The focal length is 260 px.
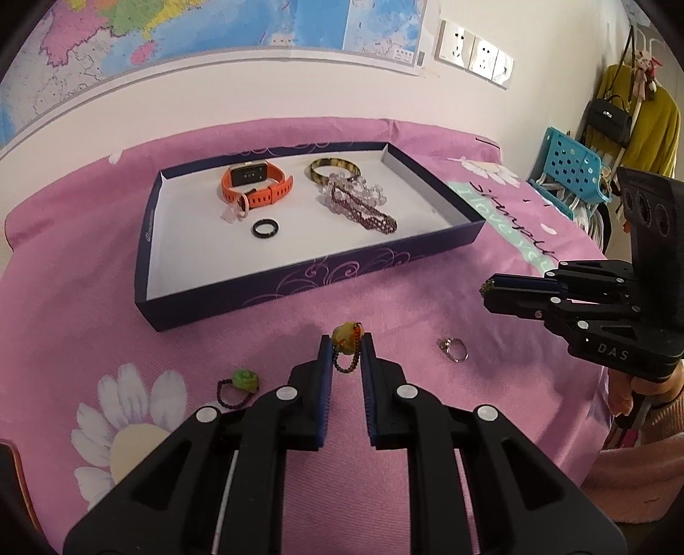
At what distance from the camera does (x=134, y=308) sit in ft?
0.48

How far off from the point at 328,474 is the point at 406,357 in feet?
0.28

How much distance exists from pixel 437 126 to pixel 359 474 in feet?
1.82

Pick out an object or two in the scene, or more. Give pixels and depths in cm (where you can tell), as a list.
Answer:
- silver ring [454, 349]
- green bead ring [239, 383]
- navy tray [299, 281]: 16.8 cm
- gold bangle [334, 168]
- orange watch [256, 183]
- beaded band [345, 337]

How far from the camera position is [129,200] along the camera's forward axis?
230mm

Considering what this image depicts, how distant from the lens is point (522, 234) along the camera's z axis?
29.1 centimetres

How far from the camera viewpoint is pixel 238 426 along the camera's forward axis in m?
0.07

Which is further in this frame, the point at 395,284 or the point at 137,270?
the point at 395,284

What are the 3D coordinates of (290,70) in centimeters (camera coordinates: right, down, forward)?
(-7.4, -28.3, 27.6)

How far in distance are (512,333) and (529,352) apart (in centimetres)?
2.3

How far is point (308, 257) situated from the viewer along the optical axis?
20.2cm

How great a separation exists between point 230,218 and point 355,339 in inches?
6.31

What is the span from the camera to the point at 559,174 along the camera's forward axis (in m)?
0.61

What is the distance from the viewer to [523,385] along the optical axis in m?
0.15

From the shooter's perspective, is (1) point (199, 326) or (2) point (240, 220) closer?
(1) point (199, 326)

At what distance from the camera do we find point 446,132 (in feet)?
1.46

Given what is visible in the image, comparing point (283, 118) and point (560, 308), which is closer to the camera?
point (560, 308)

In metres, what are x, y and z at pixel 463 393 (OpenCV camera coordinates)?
(0.076, 0.076, 0.144)
